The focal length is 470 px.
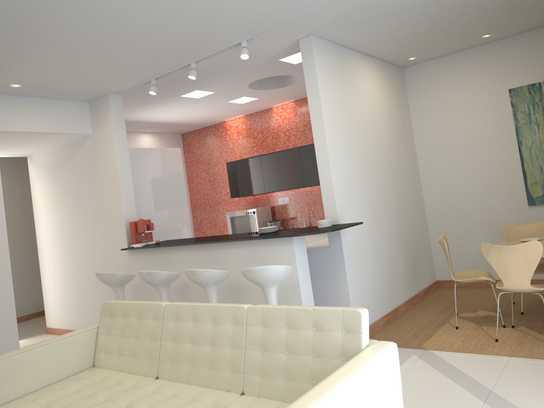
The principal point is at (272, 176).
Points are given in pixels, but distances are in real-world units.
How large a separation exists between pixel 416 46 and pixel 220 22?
2.81 metres

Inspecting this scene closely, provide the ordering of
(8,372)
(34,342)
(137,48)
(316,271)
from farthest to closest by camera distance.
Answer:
(34,342)
(316,271)
(137,48)
(8,372)

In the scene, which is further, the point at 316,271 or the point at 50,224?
the point at 50,224

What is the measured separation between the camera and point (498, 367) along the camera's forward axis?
145 inches

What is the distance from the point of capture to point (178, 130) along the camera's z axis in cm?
939

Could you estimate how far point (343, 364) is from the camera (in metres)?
2.40

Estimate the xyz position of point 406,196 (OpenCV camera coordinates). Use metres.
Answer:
(1.79, 0.27, 6.27)

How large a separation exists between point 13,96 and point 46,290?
3.19 m

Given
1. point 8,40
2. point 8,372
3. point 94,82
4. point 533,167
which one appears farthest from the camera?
point 533,167

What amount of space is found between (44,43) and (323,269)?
11.2 feet

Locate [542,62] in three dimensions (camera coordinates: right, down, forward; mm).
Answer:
(3325, -1394, 5789)

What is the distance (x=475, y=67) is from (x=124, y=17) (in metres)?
4.60

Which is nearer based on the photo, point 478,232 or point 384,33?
point 384,33

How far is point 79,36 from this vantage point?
4.11 m

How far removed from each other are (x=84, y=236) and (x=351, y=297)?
12.6 ft

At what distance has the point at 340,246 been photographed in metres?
4.78

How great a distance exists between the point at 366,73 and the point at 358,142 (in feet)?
3.27

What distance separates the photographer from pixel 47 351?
343 centimetres

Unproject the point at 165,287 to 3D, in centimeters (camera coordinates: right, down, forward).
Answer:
(-112, 117, 494)

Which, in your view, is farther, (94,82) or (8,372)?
(94,82)

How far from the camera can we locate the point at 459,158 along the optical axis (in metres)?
6.43

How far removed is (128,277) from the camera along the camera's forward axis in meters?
5.37

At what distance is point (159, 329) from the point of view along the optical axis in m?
3.31
